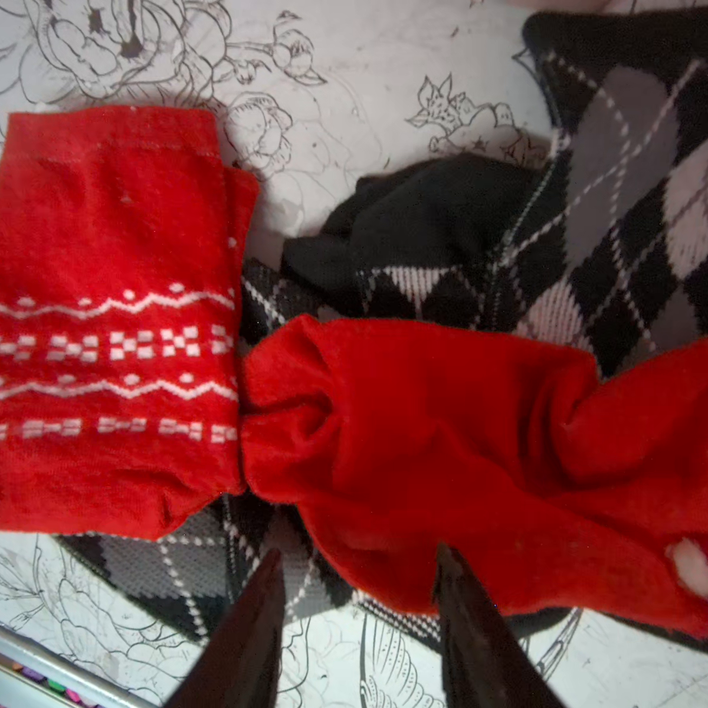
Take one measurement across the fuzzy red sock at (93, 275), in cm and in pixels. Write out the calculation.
Actual size ≈ 11.9 cm
Edge pixels: (78, 532), (103, 108)
Size in pixels = √((103 − 78)² + (532 − 108)²) = 425 px
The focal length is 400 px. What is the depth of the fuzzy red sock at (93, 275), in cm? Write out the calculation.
Depth = focal length × actual size / size in pixels = 400 × 11.9 / 425 = 11.2 cm
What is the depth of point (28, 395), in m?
0.11
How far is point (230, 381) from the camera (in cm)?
11.4
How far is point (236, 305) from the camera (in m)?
0.12
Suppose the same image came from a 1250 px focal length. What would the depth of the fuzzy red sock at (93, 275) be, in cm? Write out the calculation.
Depth = focal length × actual size / size in pixels = 1250 × 11.9 / 425 = 35.0 cm
